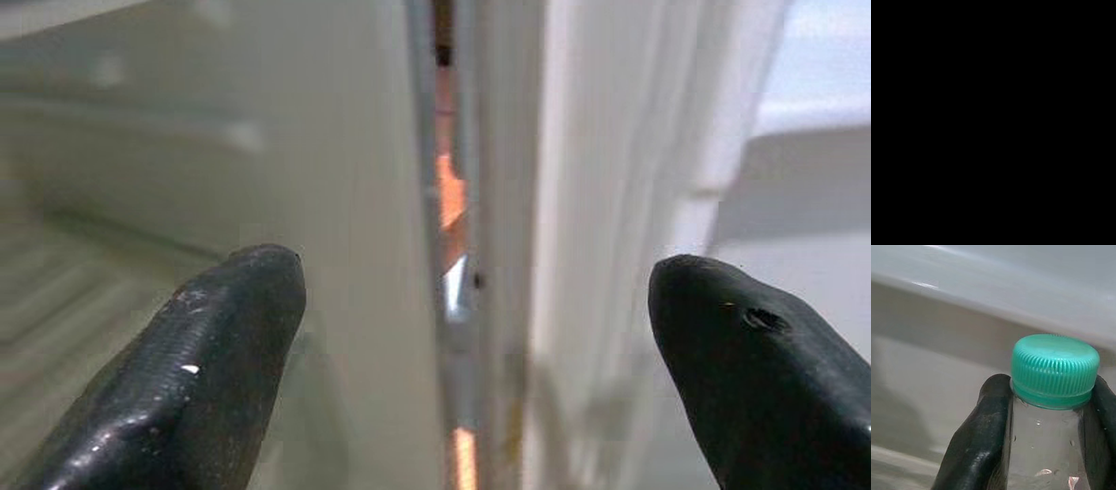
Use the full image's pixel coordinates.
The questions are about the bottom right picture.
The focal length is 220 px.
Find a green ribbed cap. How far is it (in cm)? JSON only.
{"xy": [1054, 370], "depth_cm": 6.7}
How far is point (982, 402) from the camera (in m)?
0.07
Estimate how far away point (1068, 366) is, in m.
0.07
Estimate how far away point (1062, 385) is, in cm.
6.8
